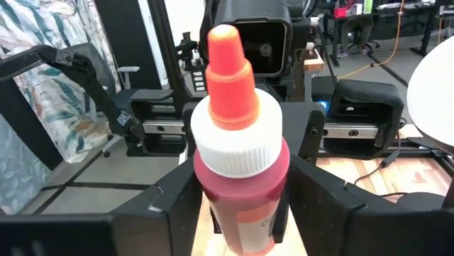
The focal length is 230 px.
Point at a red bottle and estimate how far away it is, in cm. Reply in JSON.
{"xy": [242, 156], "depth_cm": 6.6}
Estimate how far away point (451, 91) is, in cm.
30.6
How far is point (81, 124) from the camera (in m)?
2.747
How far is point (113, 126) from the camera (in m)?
0.802
